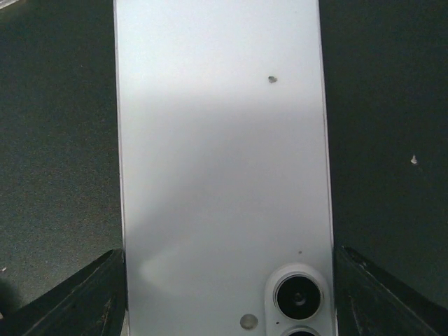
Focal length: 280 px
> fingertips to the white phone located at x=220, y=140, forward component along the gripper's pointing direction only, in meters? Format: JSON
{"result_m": 0.017}
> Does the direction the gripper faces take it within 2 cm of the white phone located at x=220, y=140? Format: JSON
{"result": false}
